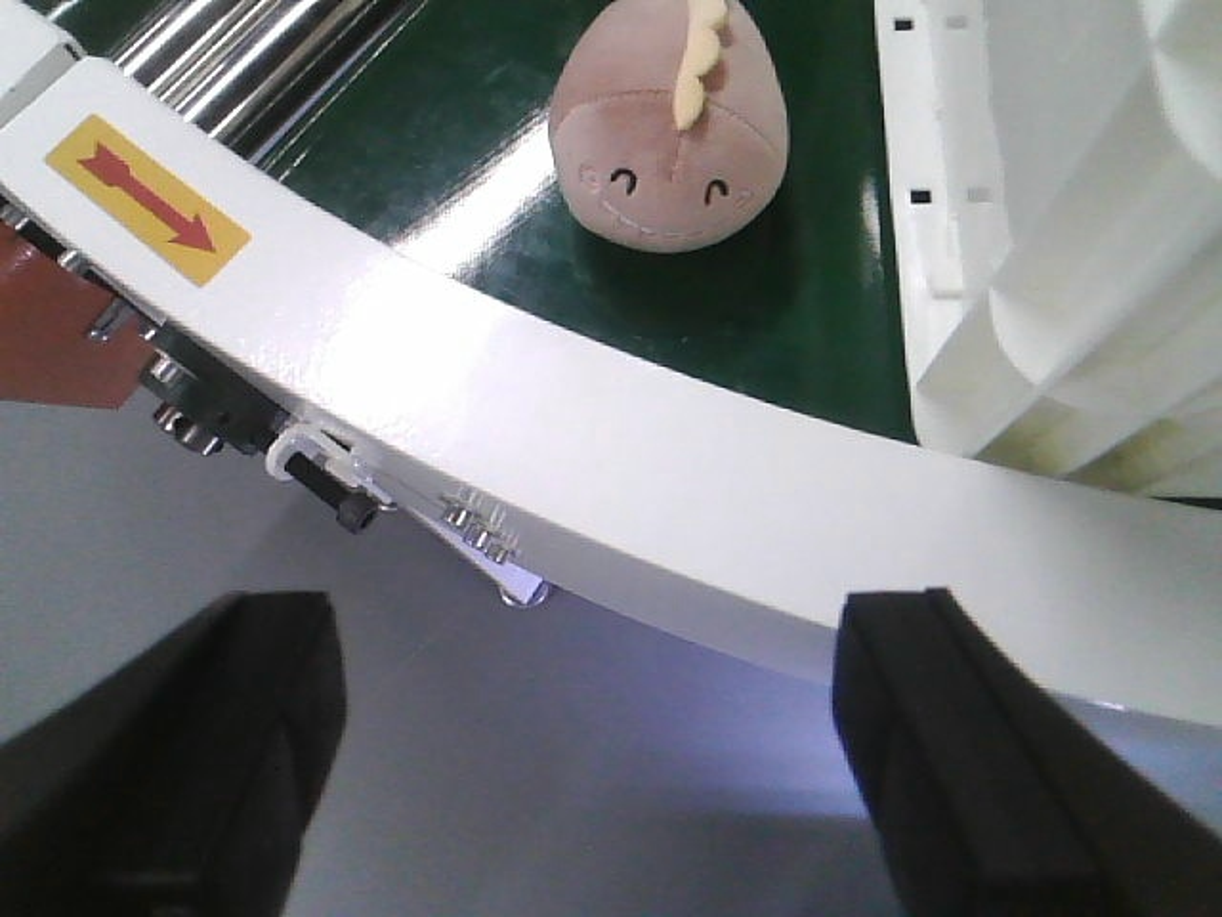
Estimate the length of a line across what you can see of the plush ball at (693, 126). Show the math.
True size ≈ 7.8 cm
Edges: (550, 126), (787, 126)
Size in pixels = 787 - 550 = 237 px
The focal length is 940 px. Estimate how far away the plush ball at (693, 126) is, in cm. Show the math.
Distance = focal length · true size / size in pixels = 940 · 7.8 / 237 = 30.9 cm
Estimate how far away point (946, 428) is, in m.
0.296
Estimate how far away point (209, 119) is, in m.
0.406
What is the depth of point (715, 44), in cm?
28.9
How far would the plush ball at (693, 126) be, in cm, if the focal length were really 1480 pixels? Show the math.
Distance = focal length · true size / size in pixels = 1480 · 7.8 / 237 = 48.7 cm
